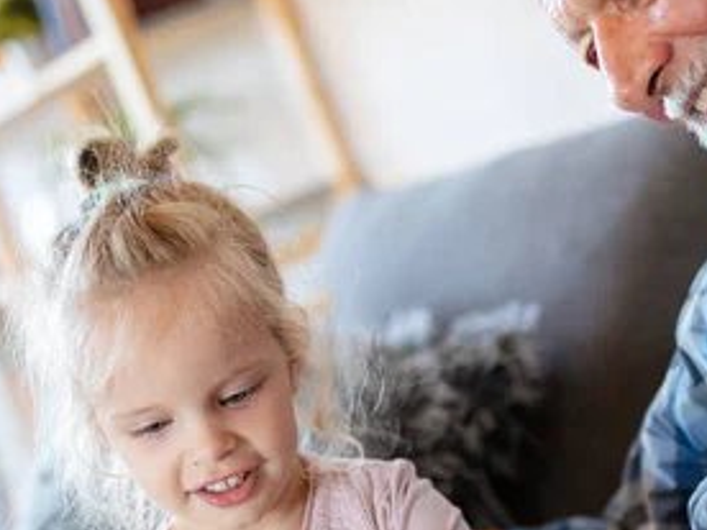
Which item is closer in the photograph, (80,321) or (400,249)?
(80,321)

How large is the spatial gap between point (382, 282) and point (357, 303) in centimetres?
7

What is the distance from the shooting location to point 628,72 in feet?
3.56

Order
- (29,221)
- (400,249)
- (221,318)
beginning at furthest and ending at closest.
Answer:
(29,221) → (400,249) → (221,318)

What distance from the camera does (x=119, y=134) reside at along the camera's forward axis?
127cm

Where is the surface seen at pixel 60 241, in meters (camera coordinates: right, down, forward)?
(-0.27, -0.02, 1.18)

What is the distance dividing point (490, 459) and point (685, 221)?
35 cm

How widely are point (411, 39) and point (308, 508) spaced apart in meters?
1.43

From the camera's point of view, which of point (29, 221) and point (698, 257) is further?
point (29, 221)

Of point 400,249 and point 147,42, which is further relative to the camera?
point 147,42

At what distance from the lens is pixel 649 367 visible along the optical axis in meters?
1.41

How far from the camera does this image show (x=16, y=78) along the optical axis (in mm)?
3188

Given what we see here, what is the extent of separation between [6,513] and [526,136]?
3.20m

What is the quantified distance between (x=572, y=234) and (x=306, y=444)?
0.41m

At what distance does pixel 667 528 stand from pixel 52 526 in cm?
88

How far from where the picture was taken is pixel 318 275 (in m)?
2.09

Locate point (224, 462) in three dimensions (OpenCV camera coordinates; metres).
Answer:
(-0.11, 0.17, 1.06)

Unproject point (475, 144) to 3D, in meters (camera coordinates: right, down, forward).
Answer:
(0.23, -0.22, 2.37)

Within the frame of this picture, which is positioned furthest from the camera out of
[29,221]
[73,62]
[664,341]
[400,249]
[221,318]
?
[29,221]

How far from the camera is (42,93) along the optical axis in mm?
2947

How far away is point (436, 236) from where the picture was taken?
1.76 metres

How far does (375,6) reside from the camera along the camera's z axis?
2.49 m

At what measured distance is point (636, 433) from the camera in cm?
143
